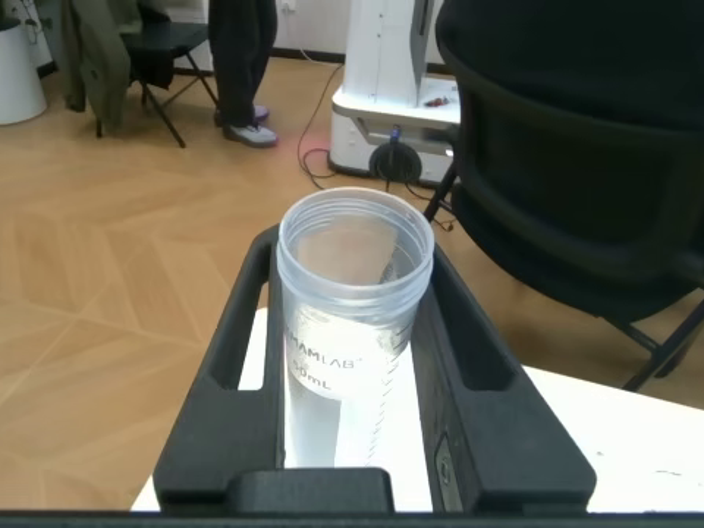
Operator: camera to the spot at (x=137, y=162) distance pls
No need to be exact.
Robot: About 1.94 metres from the camera.
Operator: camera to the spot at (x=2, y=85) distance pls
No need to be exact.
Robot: About 2.06 metres from the camera.
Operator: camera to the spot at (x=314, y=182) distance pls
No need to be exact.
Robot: About 1.90 metres from the camera.
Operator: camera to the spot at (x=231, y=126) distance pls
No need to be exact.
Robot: About 2.08 metres from the camera.
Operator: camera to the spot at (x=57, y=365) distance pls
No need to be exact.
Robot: About 1.15 metres from the camera.
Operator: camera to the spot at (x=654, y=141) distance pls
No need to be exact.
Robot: About 0.58 metres from the camera.
